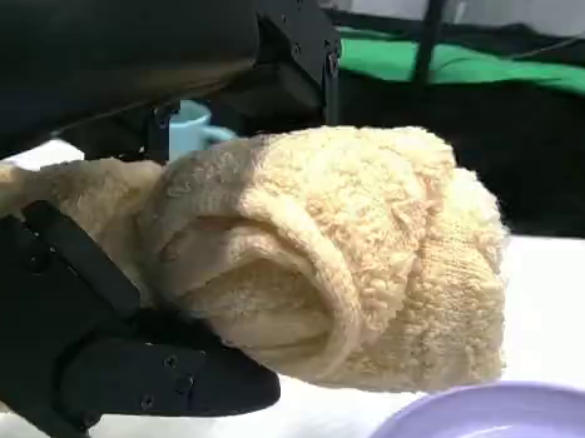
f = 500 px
Measured from the camera, the spot at pixel column 570, row 426 is 22.6 centimeters away.
Going straight from the spot at pixel column 548, row 422 to the spot at pixel column 464, row 84 covers 52.5 centimeters.
The distance between the lens and the spot at pixel column 548, row 15 is 152.8 centimeters.
The distance from the camera to the spot at pixel column 548, row 422 is 22.7 centimeters.
Measured in 3D, the distance from the spot at pixel column 566, row 4 to the spot at pixel column 570, row 426 is 164.5 centimeters.
The image puts the spot at pixel column 566, row 4 at a depth of 150.2 centimeters.
Comparing the spot at pixel column 464, row 84 and the spot at pixel column 561, row 305, the smaller distance from the camera belongs to the spot at pixel column 561, row 305.
Looking through the camera, the spot at pixel column 554, row 127 is about 64.5 centimeters away.
